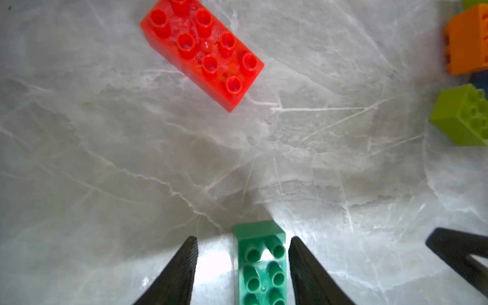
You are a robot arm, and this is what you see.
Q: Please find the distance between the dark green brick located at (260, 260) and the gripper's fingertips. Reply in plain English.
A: Right now, the dark green brick located at (260, 260) is 0.6 inches from the gripper tips.
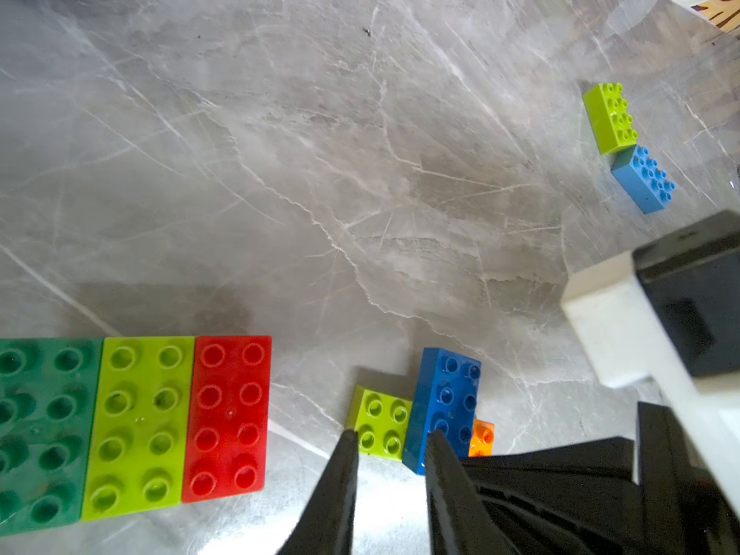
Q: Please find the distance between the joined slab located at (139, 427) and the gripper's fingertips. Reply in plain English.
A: Right now, the joined slab located at (139, 427) is 4.1 inches from the gripper tips.
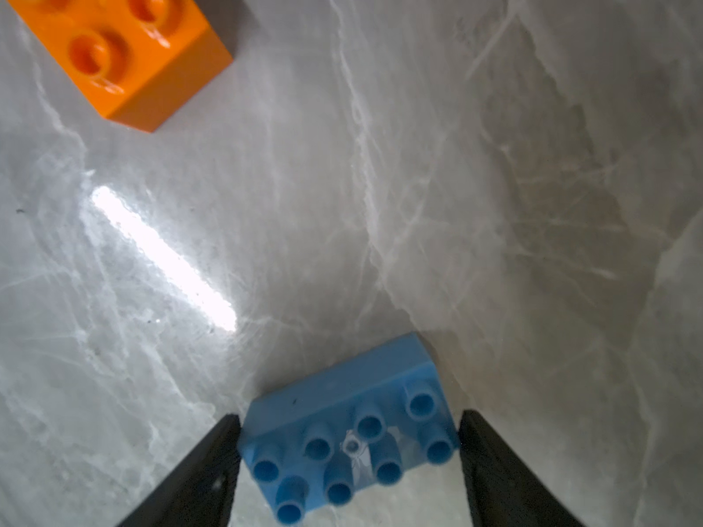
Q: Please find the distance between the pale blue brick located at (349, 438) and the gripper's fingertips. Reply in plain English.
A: Right now, the pale blue brick located at (349, 438) is 0.3 inches from the gripper tips.
